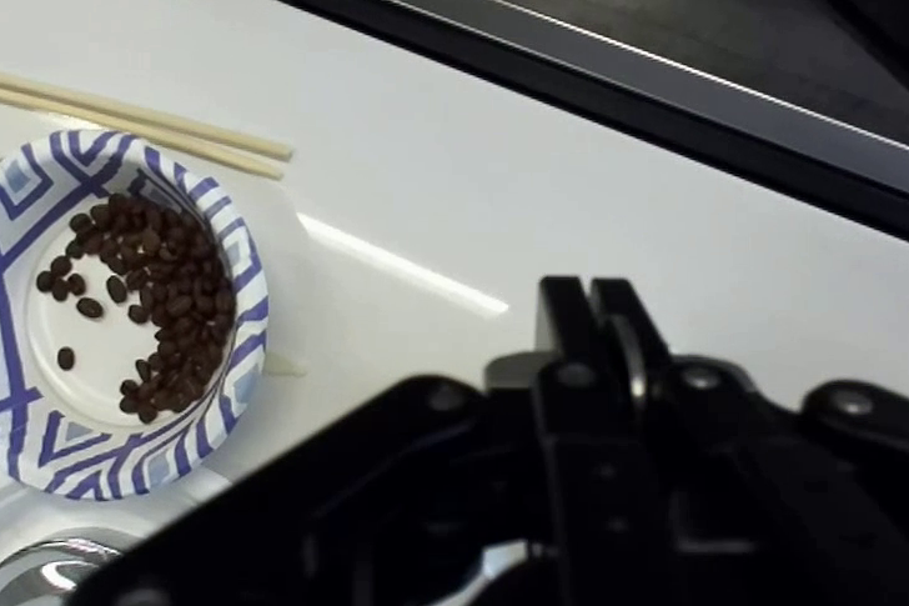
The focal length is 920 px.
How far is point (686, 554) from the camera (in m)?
0.10
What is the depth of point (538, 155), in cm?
37.0
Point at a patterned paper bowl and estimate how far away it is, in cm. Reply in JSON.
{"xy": [34, 412], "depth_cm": 39.4}
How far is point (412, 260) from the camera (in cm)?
38.4
